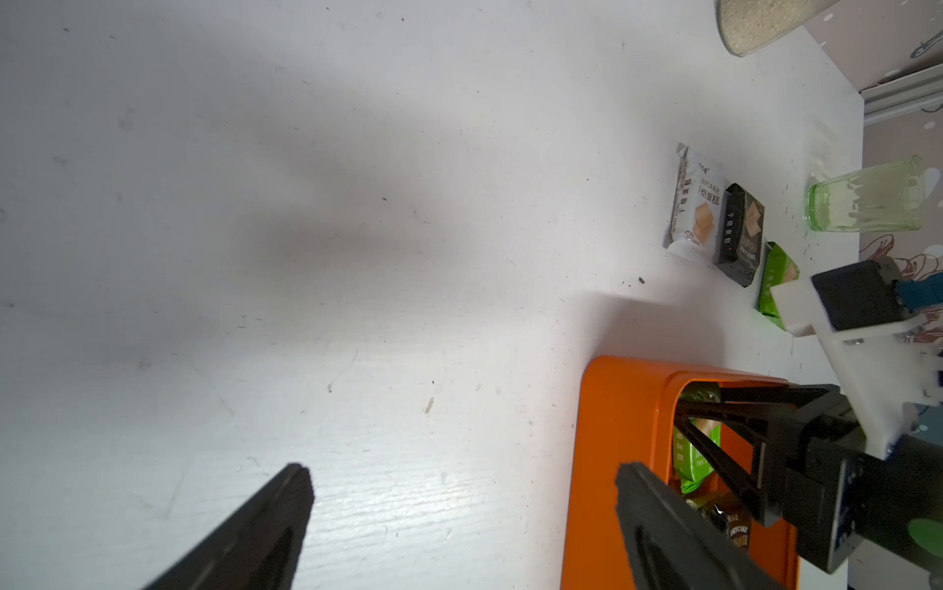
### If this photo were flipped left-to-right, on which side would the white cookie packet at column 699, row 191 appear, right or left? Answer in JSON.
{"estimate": "left"}

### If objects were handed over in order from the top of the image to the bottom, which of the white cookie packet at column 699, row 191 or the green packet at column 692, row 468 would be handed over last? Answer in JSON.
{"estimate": "the green packet"}

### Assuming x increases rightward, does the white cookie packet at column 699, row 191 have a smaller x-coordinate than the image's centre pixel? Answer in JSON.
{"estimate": "no"}

